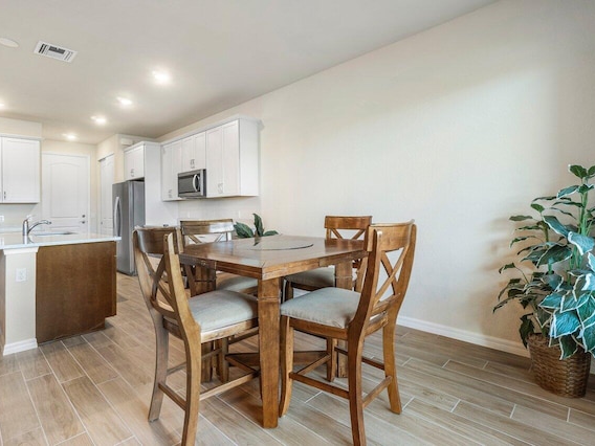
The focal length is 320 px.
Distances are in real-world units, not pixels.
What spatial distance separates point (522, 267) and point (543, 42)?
1554 mm

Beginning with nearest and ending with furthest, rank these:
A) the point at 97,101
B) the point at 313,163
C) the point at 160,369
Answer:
1. the point at 160,369
2. the point at 313,163
3. the point at 97,101

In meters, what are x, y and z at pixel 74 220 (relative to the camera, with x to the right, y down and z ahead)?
(-4.61, -0.05, 6.71)

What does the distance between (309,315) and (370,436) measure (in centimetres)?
63

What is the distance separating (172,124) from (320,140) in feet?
10.6

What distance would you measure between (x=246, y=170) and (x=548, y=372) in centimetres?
350

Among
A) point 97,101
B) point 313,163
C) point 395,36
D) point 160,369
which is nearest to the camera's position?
point 160,369

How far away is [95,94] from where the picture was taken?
13.4 ft

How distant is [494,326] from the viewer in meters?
2.35

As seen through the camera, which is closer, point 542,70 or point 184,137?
point 542,70

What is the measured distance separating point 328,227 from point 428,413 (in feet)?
4.90

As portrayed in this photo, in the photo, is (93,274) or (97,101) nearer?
(93,274)

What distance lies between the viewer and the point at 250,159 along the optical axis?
13.7 feet

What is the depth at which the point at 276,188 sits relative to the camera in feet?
13.2

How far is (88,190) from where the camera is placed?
22.5ft

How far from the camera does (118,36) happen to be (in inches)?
108

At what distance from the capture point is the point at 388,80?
2923mm

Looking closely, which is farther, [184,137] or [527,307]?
[184,137]

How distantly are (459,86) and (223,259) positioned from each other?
7.52ft

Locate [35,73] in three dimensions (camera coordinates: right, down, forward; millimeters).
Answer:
(-2804, -1598, 3471)

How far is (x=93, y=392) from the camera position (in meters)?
1.90

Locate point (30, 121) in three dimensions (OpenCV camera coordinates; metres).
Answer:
(-4.30, -1.63, 5.25)

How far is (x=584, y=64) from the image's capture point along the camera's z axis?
77.8 inches
